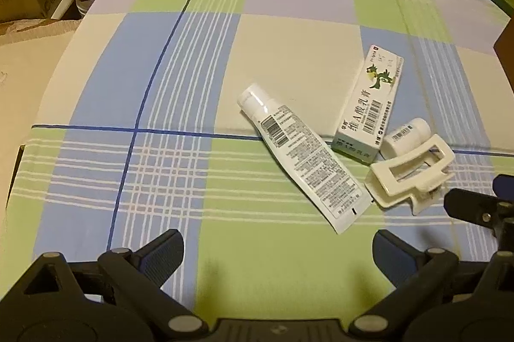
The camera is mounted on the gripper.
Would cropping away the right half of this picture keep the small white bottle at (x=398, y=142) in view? no
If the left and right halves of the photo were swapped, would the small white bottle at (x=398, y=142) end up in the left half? yes
